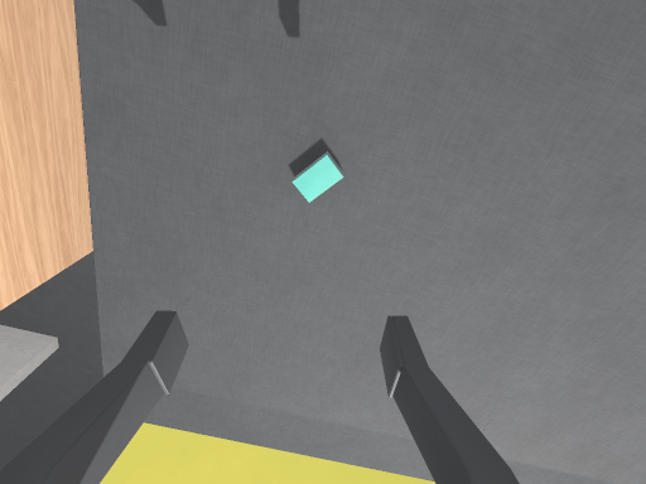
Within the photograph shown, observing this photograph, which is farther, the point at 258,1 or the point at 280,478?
the point at 280,478

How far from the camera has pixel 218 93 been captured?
0.250 m

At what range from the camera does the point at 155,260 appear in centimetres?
32.6

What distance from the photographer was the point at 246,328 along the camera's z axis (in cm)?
36.5

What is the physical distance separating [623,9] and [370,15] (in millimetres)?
183

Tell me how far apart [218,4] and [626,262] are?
0.446 metres

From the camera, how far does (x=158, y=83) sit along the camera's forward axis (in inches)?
9.79

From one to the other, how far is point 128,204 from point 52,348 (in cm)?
197.3

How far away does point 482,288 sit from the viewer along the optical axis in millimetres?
326

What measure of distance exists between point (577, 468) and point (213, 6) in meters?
0.760

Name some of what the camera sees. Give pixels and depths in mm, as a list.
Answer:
- block (318,177): 260 mm

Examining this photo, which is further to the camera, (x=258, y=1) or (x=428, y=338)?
(x=428, y=338)

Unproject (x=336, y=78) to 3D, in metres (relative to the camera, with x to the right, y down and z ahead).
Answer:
(0.011, -0.133, 0.242)

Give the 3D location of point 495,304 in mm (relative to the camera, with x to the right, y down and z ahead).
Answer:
(194, 70, 335)

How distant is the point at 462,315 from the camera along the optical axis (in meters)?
0.344

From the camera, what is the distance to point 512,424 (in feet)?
1.401

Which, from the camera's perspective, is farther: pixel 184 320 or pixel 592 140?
pixel 184 320

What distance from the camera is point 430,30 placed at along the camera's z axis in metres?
0.226
